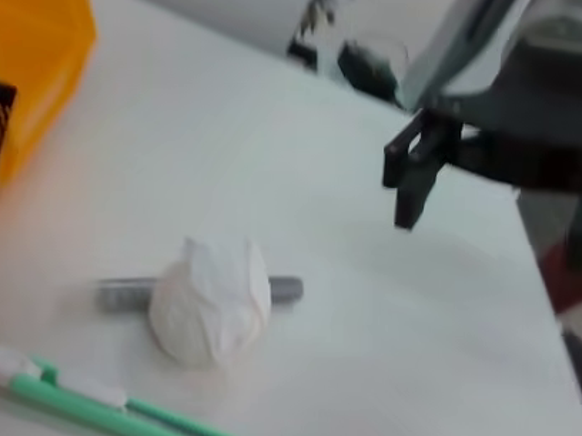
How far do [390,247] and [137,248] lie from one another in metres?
0.176

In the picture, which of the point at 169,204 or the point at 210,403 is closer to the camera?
the point at 210,403

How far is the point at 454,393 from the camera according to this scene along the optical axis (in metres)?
0.449

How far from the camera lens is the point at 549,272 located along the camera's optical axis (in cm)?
142.2

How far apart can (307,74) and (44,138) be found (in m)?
0.293

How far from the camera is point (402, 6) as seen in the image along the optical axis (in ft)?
7.246

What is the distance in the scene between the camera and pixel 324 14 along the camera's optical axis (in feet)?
6.353

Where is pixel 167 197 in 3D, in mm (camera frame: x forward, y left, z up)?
(485, 69, 12)

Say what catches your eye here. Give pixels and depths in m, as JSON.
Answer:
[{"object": "glue", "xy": [121, 291], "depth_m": 0.389}]

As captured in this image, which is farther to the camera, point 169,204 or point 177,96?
point 177,96

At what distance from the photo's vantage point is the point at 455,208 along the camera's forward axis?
2.061 feet

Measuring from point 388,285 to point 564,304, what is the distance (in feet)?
3.335

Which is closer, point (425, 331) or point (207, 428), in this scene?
point (207, 428)

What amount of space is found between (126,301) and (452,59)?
1.771 meters

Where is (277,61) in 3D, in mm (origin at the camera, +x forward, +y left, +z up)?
(720, 11, 131)

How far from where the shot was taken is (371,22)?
2238 millimetres

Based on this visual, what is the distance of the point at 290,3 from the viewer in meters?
0.748

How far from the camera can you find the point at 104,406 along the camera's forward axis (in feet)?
1.088
